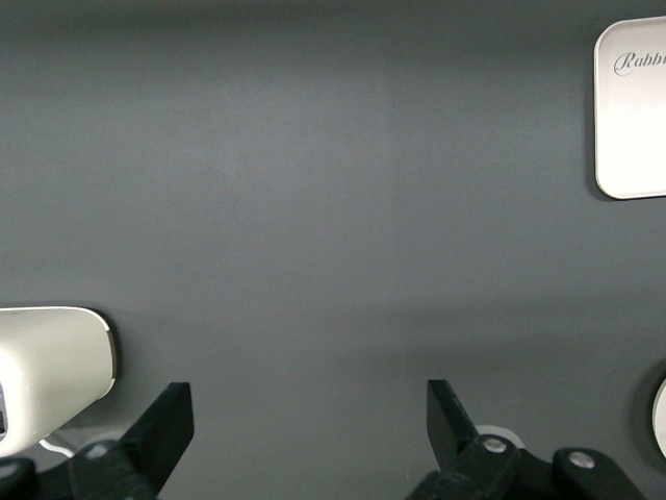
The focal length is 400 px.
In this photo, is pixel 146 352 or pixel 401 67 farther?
pixel 146 352

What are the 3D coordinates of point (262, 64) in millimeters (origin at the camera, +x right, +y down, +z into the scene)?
(-96, -250, 526)

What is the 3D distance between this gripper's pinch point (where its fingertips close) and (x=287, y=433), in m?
0.468

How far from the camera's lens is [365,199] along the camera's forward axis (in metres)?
0.543

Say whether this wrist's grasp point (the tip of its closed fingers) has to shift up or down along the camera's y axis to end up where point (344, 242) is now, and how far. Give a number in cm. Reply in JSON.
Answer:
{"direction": "up", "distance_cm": 7.9}

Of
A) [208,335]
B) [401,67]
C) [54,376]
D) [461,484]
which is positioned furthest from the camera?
[208,335]

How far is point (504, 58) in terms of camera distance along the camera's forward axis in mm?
518

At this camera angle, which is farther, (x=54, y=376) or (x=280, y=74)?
(x=280, y=74)

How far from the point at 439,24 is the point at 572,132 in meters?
0.224

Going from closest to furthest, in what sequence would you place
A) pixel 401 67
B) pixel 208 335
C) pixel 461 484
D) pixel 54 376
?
pixel 461 484, pixel 54 376, pixel 401 67, pixel 208 335

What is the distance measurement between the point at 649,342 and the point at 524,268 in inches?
8.06

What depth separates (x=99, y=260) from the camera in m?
0.563

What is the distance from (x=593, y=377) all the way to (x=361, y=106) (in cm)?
49.3

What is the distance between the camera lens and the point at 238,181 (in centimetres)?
54.5

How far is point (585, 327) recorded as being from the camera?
553 millimetres

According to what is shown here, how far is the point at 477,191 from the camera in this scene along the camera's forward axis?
1.762ft

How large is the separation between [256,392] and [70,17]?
0.563 m

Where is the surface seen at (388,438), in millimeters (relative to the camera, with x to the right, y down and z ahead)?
(76, 265, 580)

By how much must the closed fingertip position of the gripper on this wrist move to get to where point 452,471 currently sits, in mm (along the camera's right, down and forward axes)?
(37, -12, -71)

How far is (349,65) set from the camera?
52.4cm

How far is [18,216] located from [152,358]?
0.272 metres

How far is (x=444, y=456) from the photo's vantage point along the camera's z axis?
0.127 m

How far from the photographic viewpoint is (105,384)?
55.2 centimetres

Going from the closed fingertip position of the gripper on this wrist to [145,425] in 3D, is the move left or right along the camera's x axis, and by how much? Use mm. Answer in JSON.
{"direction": "left", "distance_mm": 47}

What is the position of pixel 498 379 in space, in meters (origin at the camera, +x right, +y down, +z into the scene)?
(0.229, 0.176, 0.565)

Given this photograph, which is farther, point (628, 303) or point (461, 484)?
point (628, 303)

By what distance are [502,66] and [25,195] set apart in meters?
0.667
